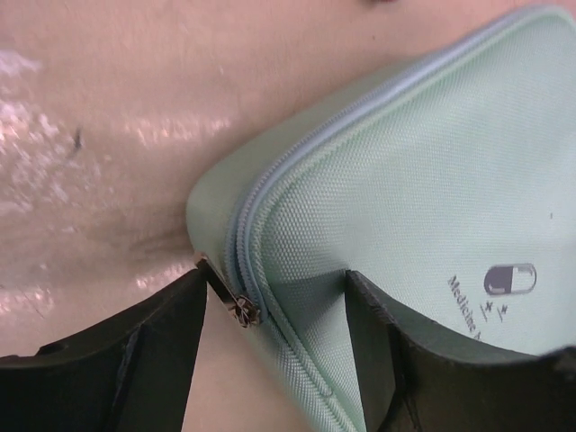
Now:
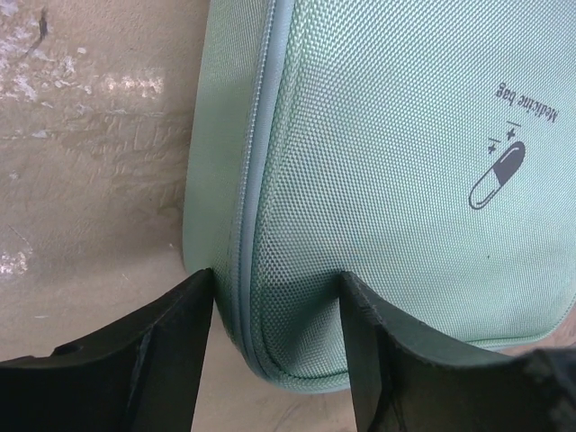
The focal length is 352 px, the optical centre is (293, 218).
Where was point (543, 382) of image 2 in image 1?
on the gripper
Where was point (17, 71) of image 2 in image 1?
[53, 179]
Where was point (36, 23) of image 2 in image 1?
[71, 139]
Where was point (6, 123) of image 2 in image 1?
[41, 222]
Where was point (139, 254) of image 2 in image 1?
hidden
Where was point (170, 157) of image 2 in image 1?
[180, 242]
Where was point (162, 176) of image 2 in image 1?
[172, 259]
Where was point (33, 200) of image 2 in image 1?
[59, 286]
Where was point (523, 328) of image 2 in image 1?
hidden
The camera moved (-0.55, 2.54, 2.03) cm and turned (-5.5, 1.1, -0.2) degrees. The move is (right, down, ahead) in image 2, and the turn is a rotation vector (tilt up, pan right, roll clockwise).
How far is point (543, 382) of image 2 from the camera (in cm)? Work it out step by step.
Same point in image 1: it moves with the camera, so can't triangulate
Depth ≈ 3.5 cm
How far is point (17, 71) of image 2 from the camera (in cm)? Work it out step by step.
Same point in image 1: (53, 179)
Lens distortion: small
Without the rotation = (53, 179) rotated by (5.5, -1.1, 0.2) degrees = (39, 143)
Parallax in y = 143 - 71 = 72 px
Pixels from centre = 143 - 218 = -75 px
Depth = (focal length * move down - pixels from centre * move ahead) / parallax = (352 * 2.54 - (-75) * 2.03) / 72 = (894.08 - (-152.25)) / 72 = 1046.33 / 72 = 14.5 cm
